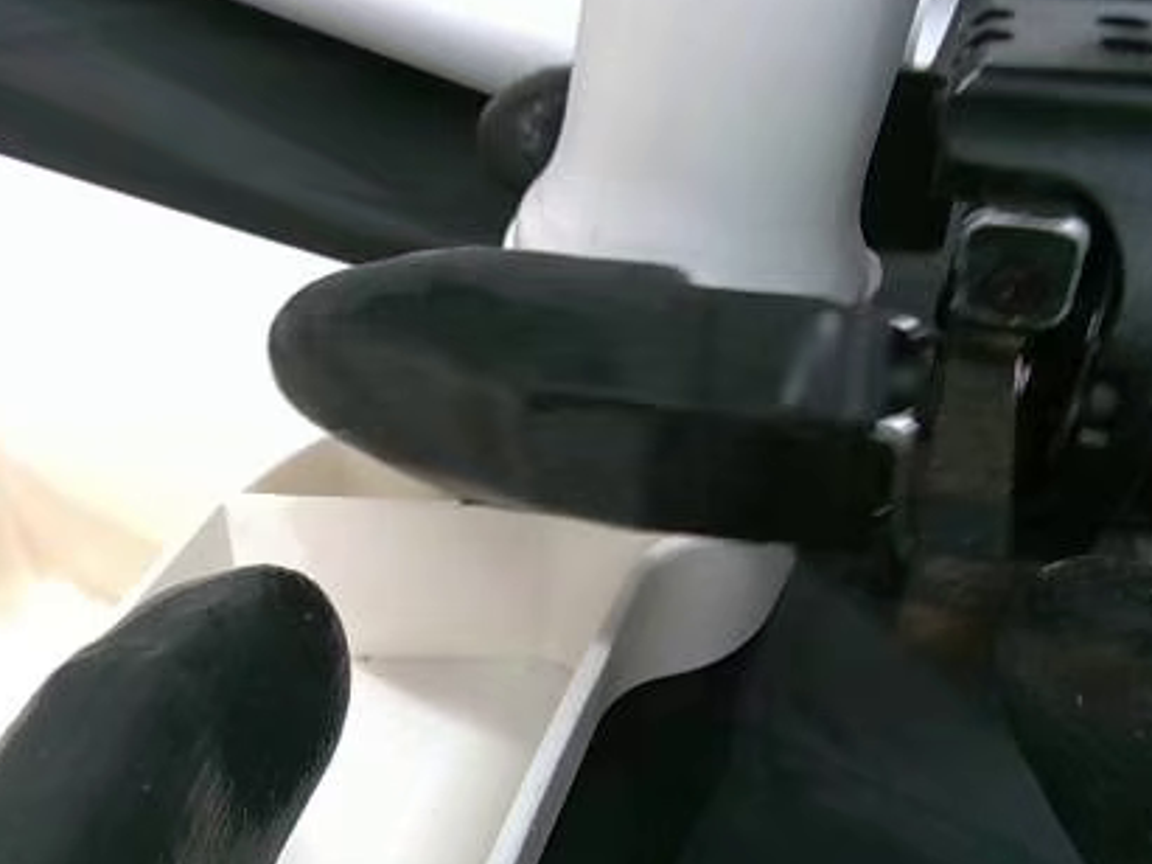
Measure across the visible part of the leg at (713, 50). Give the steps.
True size ≈ 3.6 cm
Endpoints: (581, 20), (887, 91)
Size in the image = √((887 − 581)² + (91 − 20)²) = 314 px
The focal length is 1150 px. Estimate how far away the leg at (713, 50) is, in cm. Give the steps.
Depth = focal length × true size / size in the image = 1150 × 3.6 / 314 = 13.2 cm
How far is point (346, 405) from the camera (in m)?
0.12
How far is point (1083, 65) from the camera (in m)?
0.11
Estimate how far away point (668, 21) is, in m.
0.12
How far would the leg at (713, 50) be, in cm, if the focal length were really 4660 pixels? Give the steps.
Depth = focal length × true size / size in the image = 4660 × 3.6 / 314 = 53.4 cm
